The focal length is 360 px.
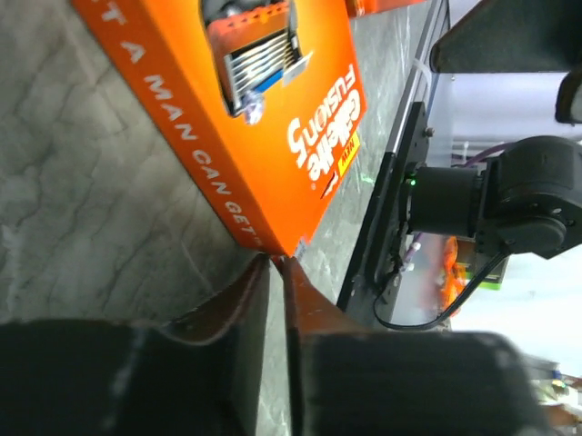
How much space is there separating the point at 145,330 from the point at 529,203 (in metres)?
0.290

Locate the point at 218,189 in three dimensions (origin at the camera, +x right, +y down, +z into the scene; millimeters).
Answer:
(-24, -10, 119)

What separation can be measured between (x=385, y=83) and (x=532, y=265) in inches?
43.77

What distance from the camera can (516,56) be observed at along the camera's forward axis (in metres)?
0.170

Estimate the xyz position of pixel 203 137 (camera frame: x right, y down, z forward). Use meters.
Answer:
(-0.025, -0.024, 0.101)

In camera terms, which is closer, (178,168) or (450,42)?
(178,168)

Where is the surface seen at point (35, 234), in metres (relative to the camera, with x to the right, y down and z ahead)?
(-0.059, 0.003, 0.082)

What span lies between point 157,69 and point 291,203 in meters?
0.065

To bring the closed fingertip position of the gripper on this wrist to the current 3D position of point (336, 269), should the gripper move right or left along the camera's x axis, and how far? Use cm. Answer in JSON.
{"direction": "right", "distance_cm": 3.7}

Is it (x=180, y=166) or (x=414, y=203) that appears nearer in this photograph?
(x=180, y=166)

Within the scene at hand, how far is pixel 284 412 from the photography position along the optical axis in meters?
0.068

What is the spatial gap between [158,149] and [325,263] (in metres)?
0.140

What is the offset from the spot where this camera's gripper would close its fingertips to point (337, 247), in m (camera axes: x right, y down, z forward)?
(0.038, 0.001, 0.090)

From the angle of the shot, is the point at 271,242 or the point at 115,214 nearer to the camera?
the point at 115,214

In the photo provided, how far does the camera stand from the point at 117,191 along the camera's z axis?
0.324 feet

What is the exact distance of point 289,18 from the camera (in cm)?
11.8

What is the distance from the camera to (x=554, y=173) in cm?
25.5

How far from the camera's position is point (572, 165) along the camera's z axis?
258 millimetres

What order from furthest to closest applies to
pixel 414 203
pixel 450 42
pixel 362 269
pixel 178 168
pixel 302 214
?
pixel 414 203, pixel 362 269, pixel 450 42, pixel 302 214, pixel 178 168

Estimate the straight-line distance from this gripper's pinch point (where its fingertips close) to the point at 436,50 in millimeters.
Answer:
125

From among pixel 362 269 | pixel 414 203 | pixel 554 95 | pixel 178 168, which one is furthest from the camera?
pixel 554 95

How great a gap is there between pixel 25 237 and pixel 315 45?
11.3 cm

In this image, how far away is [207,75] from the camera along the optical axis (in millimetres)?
92

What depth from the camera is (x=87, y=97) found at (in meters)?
0.089

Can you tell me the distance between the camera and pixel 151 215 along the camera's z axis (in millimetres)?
109

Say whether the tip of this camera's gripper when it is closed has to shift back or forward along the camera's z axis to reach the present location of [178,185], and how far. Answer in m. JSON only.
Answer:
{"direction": "back", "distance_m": 0.032}

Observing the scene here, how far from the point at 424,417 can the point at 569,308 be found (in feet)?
4.681
